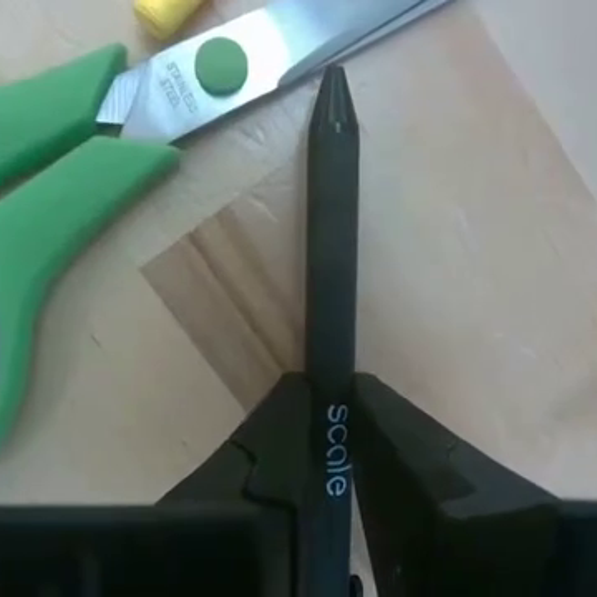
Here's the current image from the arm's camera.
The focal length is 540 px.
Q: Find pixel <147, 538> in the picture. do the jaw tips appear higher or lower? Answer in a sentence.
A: The jaw tips are higher in the picture.
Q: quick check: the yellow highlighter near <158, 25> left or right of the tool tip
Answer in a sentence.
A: Compared with the jaws, the yellow highlighter near <158, 25> is off to the left.
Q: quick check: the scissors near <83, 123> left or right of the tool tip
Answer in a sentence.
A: Compared with the jaws, the scissors near <83, 123> is off to the left.
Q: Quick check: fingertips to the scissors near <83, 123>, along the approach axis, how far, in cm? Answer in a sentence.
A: Along where the gripper points, the separation between its tips and the scissors near <83, 123> is 1.0 centimetres.
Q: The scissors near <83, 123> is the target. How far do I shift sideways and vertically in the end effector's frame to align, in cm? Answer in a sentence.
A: To center the scissors near <83, 123> on the tool axis, the gripper moves 4.6 centimetres to the left and 5.2 centimetres up.
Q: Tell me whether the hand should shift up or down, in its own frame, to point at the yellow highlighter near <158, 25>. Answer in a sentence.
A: In the gripper's frame, the vertical direction toward the yellow highlighter near <158, 25> is up.
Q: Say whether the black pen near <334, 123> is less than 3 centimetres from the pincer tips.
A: no
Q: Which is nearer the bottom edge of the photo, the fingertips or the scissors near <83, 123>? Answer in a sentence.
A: The fingertips are closer to the bottom edge than the scissors near <83, 123>.
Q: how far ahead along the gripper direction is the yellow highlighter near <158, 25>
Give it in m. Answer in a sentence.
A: Depth-wise, along the approach, the yellow highlighter near <158, 25> lies in front of the fingers by 0.019 metres.
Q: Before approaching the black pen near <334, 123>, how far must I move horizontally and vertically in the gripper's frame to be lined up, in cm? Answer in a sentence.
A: To line the gripper up with the black pen near <334, 123> in its own frame, it should move 0.1 centimetres to the right and 5.2 centimetres up.
